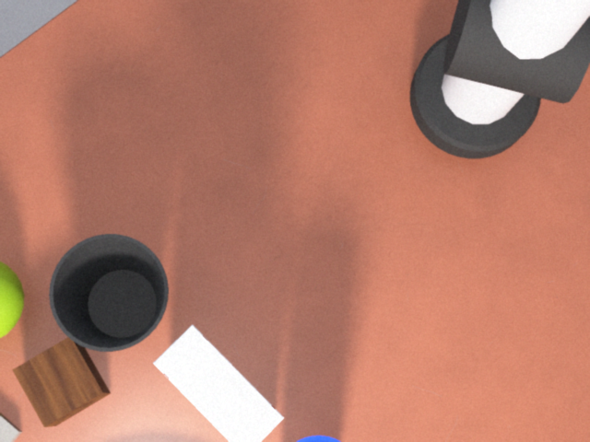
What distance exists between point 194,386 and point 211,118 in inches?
11.82

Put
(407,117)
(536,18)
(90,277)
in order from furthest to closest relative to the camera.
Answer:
(407,117)
(90,277)
(536,18)

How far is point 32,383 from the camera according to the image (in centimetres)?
82.5

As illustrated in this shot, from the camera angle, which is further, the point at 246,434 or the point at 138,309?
the point at 138,309

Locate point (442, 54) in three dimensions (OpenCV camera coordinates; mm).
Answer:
(129, -146, 909)

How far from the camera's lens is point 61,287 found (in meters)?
0.816

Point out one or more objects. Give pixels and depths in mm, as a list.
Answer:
- block (61,382): 826 mm

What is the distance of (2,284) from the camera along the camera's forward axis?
0.832 m

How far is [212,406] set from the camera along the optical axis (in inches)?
27.66

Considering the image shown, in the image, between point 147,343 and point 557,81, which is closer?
point 557,81

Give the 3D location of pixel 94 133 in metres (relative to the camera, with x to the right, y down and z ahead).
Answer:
(-0.177, -0.077, 0.917)

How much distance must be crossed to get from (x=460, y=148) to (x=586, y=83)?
0.480 feet

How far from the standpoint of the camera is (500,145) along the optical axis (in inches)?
35.37

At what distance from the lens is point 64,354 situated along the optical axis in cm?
83.0

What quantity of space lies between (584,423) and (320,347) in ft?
0.775

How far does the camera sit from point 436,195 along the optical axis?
0.922 meters

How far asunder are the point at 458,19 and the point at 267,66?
0.715 ft

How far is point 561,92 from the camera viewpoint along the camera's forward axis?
2.479ft
